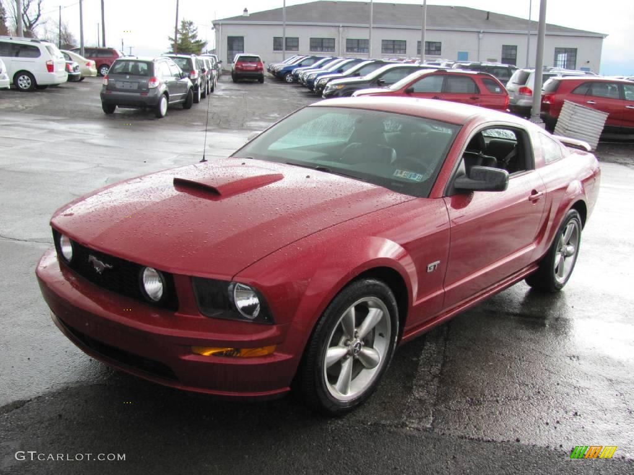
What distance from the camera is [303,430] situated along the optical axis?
122 inches

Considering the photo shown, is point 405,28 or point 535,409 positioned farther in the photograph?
point 405,28

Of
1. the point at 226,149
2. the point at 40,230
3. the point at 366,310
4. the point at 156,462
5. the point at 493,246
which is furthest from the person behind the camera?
the point at 226,149

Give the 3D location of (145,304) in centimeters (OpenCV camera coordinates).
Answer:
(-76, 30, 287)

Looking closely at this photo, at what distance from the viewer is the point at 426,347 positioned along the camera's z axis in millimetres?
4172

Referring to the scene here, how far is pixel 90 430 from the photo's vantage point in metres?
2.98

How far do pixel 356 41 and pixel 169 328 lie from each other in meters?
61.4

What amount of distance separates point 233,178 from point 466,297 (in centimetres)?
161

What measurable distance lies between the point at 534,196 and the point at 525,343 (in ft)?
3.34

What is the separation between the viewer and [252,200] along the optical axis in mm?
3404

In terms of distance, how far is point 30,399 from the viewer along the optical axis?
323 cm

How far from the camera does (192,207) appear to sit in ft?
10.8

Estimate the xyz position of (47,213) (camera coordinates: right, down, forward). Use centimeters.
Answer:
(-285, -25, 685)

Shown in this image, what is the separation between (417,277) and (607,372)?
58.2 inches

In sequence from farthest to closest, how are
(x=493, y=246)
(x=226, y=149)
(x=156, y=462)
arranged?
(x=226, y=149) → (x=493, y=246) → (x=156, y=462)

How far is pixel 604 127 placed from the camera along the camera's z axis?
55.0 ft

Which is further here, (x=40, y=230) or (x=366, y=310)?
(x=40, y=230)

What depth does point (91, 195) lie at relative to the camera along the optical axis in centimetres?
374

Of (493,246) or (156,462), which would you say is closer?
(156,462)

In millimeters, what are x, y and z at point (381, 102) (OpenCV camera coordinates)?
(456, -949, 4559)

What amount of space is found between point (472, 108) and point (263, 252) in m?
2.35

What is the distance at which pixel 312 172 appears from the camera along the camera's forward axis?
3982 mm

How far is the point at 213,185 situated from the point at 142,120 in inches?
587
